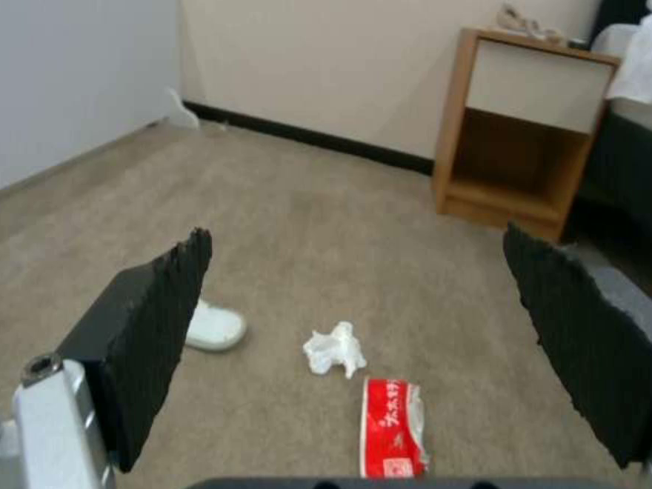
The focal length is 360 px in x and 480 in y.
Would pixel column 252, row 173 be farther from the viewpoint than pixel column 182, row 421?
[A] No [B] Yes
[B]
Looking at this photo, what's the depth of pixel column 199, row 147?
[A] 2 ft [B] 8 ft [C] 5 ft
[C]
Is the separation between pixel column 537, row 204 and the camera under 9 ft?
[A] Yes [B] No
[A]
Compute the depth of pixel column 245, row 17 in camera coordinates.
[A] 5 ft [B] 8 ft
[A]
